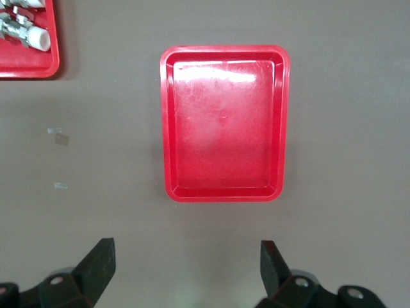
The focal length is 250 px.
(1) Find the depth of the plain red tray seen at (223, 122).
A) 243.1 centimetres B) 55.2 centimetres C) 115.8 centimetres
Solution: B) 55.2 centimetres
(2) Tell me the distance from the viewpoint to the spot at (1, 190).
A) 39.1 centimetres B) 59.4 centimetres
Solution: B) 59.4 centimetres
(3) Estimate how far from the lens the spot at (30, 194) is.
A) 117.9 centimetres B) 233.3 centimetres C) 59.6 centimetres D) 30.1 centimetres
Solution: C) 59.6 centimetres
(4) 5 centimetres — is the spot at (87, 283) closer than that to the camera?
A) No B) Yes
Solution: A) No
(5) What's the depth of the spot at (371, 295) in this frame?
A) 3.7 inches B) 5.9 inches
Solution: A) 3.7 inches
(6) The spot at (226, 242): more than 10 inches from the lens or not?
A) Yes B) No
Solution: A) Yes
